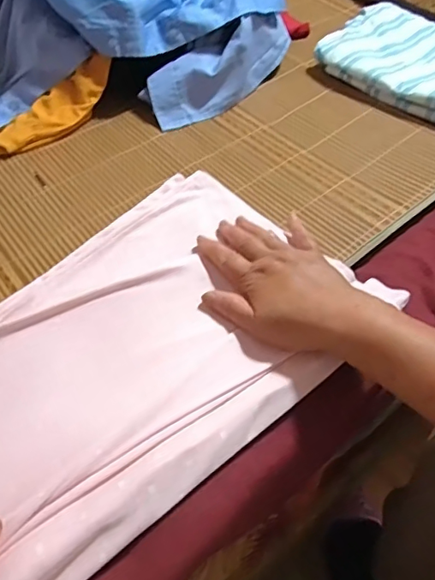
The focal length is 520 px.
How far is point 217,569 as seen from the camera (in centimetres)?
48.6

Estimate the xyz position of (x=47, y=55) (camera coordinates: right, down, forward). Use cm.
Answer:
(-21.3, -29.4, 63.2)

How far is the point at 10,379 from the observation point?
1.374 ft

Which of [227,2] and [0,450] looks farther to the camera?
[227,2]

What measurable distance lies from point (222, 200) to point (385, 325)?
0.243m

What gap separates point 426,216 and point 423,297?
9.7 centimetres

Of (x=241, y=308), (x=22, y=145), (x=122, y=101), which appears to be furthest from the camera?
(x=122, y=101)

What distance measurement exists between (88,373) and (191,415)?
3.62 inches

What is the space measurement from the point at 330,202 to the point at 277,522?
326 mm

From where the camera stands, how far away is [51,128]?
0.625 meters

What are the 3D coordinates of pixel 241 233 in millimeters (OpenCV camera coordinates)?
(23, -56, 508)

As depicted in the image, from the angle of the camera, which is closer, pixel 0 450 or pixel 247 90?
pixel 0 450

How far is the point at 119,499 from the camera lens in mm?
367

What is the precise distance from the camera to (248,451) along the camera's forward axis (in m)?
0.411

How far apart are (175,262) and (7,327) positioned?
165mm

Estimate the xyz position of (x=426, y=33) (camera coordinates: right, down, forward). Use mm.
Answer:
(293, -362, 734)

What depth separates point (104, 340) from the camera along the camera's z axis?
1.453 ft

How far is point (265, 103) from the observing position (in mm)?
691

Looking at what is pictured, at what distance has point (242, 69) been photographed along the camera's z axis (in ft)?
2.184

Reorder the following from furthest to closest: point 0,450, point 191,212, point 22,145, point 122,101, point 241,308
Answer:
point 122,101 → point 22,145 → point 191,212 → point 241,308 → point 0,450

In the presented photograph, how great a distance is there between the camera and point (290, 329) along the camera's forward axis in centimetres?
42.7

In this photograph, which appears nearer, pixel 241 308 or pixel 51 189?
pixel 241 308

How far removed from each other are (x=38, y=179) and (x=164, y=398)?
1.043 feet
